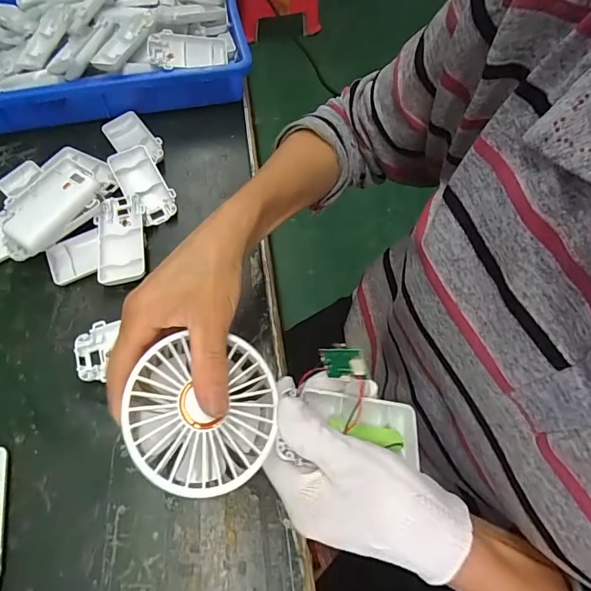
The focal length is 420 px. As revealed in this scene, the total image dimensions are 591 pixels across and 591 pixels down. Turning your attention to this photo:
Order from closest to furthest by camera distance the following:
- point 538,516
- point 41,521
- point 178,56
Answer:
point 538,516
point 41,521
point 178,56

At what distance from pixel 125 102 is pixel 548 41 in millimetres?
441

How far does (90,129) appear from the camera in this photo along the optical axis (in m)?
0.48

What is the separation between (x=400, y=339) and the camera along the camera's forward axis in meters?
0.33

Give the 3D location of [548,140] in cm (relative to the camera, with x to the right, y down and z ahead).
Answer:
(11.4, -7.3, 19.6)

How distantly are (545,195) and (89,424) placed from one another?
1.148ft

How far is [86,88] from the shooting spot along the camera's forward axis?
0.43 m

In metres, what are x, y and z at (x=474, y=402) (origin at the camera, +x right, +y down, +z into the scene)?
(0.100, 0.058, 0.264)

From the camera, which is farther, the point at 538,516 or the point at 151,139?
the point at 151,139

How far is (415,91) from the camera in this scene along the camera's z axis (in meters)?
0.28

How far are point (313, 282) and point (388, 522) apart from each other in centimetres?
108.3

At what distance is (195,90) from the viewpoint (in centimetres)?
47.4

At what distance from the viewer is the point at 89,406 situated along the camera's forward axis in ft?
1.13

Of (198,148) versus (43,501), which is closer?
(43,501)

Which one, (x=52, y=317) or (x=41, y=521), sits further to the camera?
(x=52, y=317)

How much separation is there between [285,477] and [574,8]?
0.28m

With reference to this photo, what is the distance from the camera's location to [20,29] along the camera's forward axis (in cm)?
47.2

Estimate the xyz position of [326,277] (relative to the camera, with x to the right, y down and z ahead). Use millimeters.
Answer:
(86, -66, 1320)

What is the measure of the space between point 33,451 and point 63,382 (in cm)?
5.4

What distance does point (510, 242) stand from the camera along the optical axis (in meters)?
0.22

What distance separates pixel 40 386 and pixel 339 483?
0.26 metres

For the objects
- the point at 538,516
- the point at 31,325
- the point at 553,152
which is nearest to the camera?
the point at 553,152

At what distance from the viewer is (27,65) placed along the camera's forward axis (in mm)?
451
